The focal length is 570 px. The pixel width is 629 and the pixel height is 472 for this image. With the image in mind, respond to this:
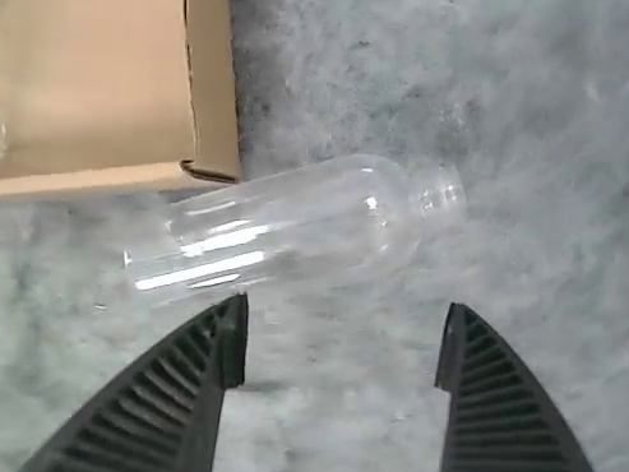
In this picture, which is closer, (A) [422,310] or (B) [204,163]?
(B) [204,163]

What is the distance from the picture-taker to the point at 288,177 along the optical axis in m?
0.224

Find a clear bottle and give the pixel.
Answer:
[285,230]

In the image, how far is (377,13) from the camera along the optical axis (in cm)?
22.1

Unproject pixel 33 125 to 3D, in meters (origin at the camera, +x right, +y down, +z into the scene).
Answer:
(-0.119, -0.047, 0.243)

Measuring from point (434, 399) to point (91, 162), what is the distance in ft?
0.544

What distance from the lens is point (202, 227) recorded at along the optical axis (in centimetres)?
22.9

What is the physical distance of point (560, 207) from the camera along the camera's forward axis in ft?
0.676

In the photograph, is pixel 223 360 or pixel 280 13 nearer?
pixel 223 360

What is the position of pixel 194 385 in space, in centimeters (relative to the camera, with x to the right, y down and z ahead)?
(-2.2, 2.7, 10.5)

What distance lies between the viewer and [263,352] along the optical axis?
0.224 metres

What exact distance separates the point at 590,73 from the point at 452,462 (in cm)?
17.0

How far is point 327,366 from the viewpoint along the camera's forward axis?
0.220 metres

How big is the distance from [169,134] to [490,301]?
5.53 inches

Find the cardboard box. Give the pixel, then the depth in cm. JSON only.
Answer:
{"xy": [207, 58], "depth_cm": 20.1}

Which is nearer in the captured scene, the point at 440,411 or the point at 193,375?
the point at 193,375

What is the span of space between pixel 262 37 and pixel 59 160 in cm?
9.9

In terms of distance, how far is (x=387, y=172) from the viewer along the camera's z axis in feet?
0.712

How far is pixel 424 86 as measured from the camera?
216mm
